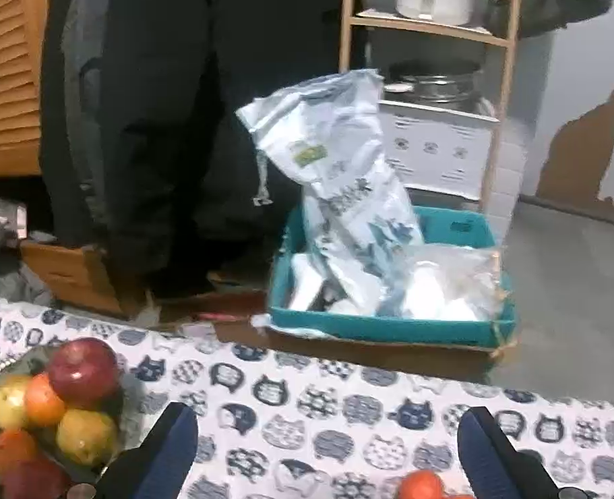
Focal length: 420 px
Operator: Compute the norm of the vector from point (309, 458) to point (381, 221). In inches, please. Number only.
Robot: 15.2
Operator: Estimate the camera's range to point (596, 52). In inches, please. Number only.
Robot: 44.3
Operator: what depth is point (309, 458) at
In inches, please. Number only.
Robot: 14.6
Operator: Which is nearer to the camera, would you say: point (396, 49) or point (381, 221)?
Robot: point (381, 221)
Operator: Depth estimate for point (85, 239), please. In inches, please. Number only.
Robot: 28.5
Operator: From the viewpoint of this shot, is point (402, 287) under 12 in away? True or false?
Robot: False.
